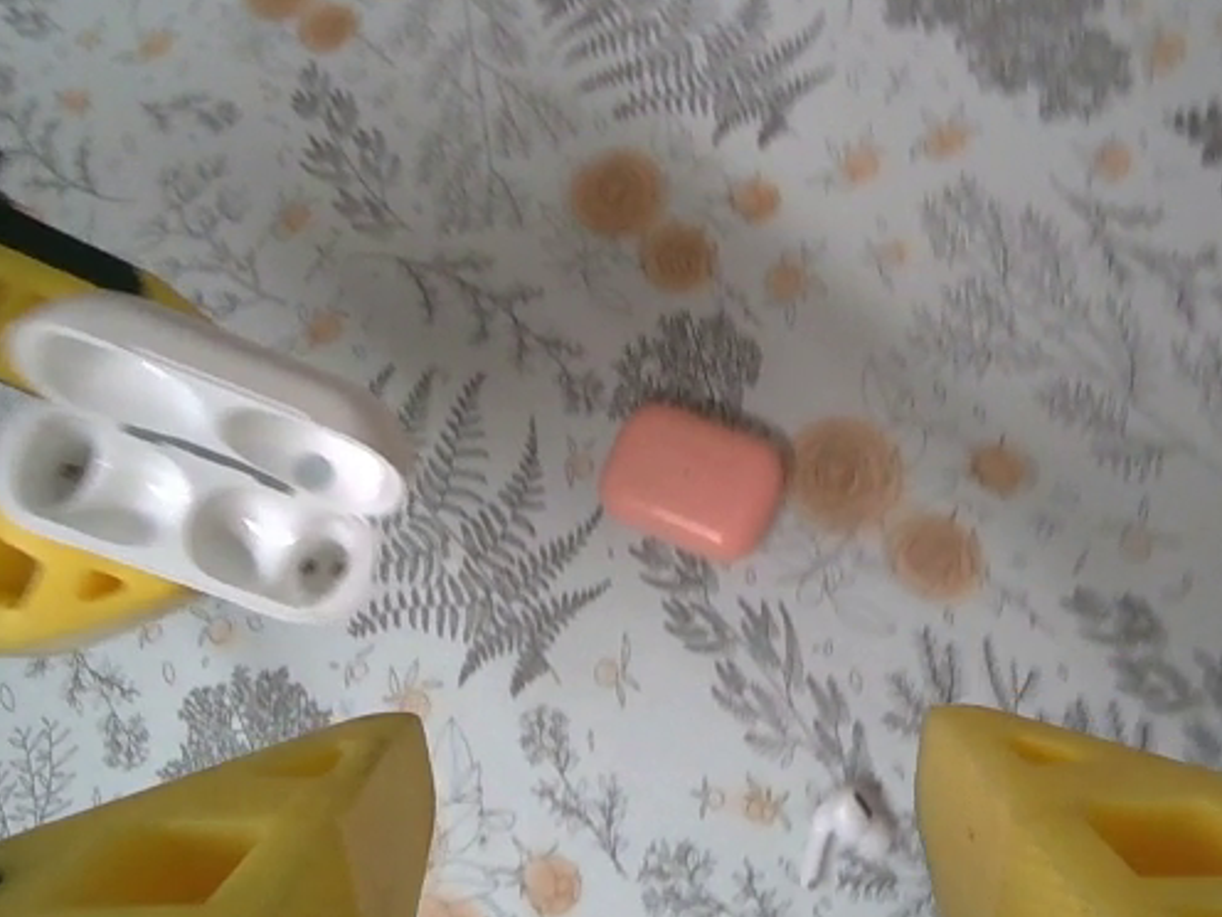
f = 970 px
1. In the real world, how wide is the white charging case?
5.4 centimeters.
